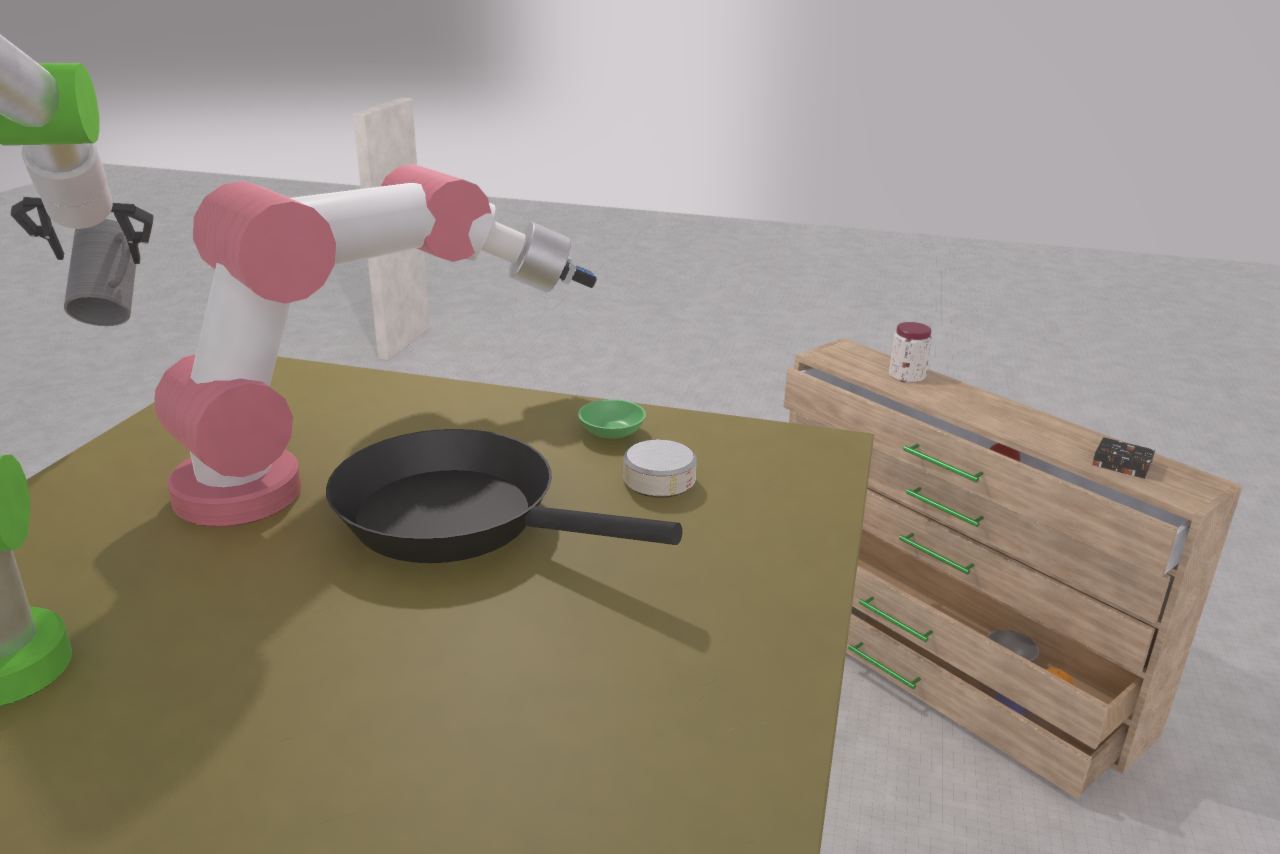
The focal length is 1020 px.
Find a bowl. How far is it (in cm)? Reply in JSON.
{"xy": [612, 418], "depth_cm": 133.4}
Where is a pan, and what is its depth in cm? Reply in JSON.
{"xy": [460, 497], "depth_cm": 115.0}
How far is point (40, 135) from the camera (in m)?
1.002
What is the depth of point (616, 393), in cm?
350.4
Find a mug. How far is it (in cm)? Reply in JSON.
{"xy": [100, 276], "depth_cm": 124.3}
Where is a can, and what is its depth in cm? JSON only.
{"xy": [659, 468], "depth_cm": 115.5}
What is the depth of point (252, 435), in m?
1.075
